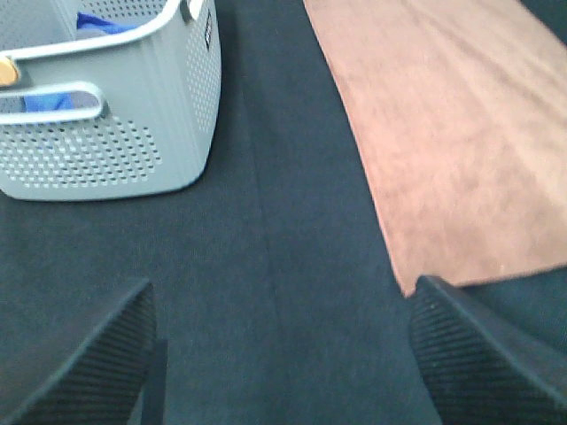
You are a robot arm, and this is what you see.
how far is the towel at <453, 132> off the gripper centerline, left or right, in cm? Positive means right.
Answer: +20.4
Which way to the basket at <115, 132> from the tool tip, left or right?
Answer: left
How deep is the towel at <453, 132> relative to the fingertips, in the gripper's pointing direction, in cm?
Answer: 39.7
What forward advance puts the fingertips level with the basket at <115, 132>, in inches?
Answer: 11.0
